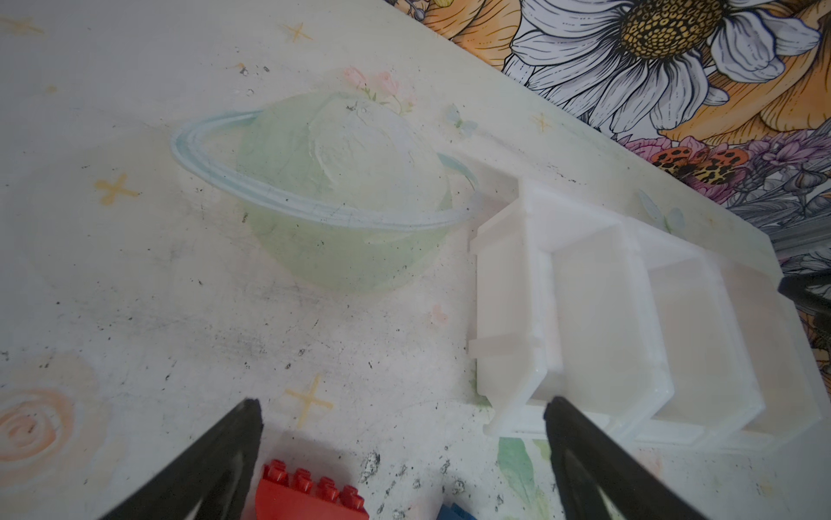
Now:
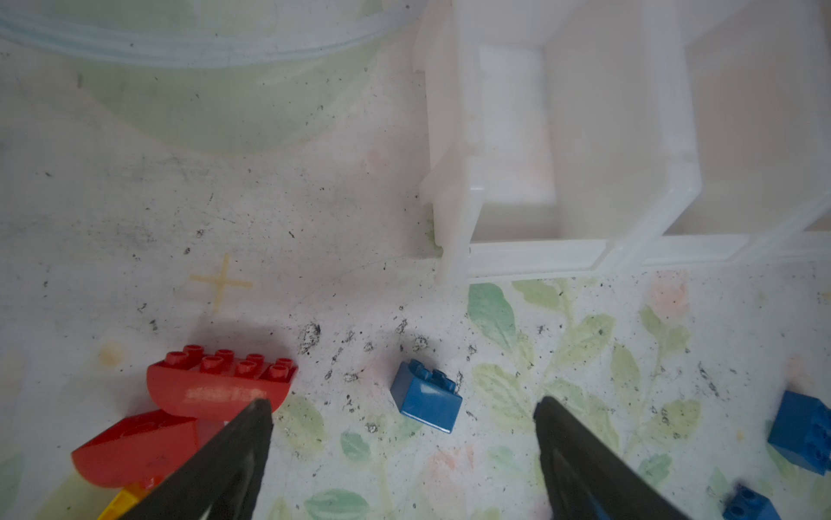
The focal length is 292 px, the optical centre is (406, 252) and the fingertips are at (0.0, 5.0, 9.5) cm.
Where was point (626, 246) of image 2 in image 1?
[624, 424]
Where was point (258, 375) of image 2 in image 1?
[338, 501]
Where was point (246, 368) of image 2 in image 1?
[334, 493]
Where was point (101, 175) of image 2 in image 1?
[239, 290]
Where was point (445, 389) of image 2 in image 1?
out of view
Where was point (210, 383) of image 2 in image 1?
[305, 506]
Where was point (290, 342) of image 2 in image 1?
[353, 469]
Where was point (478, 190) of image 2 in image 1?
[540, 372]
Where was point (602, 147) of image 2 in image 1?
[602, 341]
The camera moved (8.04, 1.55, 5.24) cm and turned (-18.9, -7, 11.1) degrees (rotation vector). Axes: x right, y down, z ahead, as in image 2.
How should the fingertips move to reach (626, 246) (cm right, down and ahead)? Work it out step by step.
Match in image 1: (624, 424)
Lens distortion: small
With the camera's turn undone = (624, 424) rotated by (18.9, 7, -11.1) degrees = (677, 277)
Parallax in x = 677 − 626 = 51 px
Pixels from centre = 677 − 406 = 271 px
Depth = (focal length × move right − pixels from centre × move ahead) / parallax = (292 × 8.04 − 271 × 5.24) / 51 = (2347.68 − 1420.04) / 51 = 927.64 / 51 = 18.2 cm
Right of the camera = (x − centre x) × depth / focal length = (626 − 406) × 18.2 / 292 = 13.7 cm
Down from the camera = (y − centre y) × depth / focal length = (246 − 252) × 18.2 / 292 = -0.4 cm
From the fingertips = (right, down, depth) − fingertips = (13.7, -0.4, 18.2) − (0.0, 5.0, 9.5) = (13.7, -5.4, 8.7) cm
Would the fingertips close on that exact spot? no
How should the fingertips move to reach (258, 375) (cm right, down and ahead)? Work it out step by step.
Match in image 1: (338, 501)
Lens distortion: small
With the camera's turn undone = (338, 501) rotated by (18.9, 7, -11.1) degrees = (415, 369)
Parallax in x = 415 − 258 = 157 px
Pixels from centre = 415 − 406 = 9 px
Depth = (focal length × move right − pixels from centre × move ahead) / parallax = (292 × 8.04 − 9 × 5.24) / 157 = (2347.68 − 47.16) / 157 = 2300.52 / 157 = 14.7 cm
Right of the camera ≈ -7.5 cm
Down from the camera ≈ 5.8 cm
From the fingertips = (right, down, depth) − fingertips = (-7.5, 5.8, 14.7) − (0.0, 5.0, 9.5) = (-7.5, 0.8, 5.2) cm
Would the fingertips close on that exact spot? no
